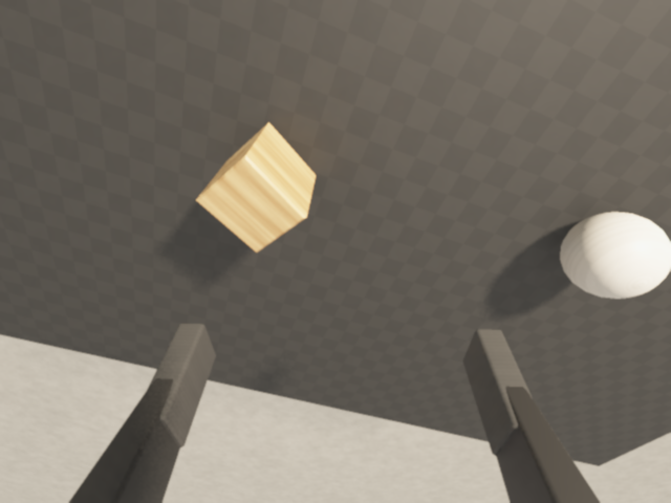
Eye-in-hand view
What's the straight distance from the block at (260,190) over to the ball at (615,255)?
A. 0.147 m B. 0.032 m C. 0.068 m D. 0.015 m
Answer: A
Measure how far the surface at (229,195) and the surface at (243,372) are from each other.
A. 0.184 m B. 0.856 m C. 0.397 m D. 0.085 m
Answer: A
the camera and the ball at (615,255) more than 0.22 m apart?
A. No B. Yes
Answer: A
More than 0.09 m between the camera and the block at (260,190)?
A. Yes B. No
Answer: A
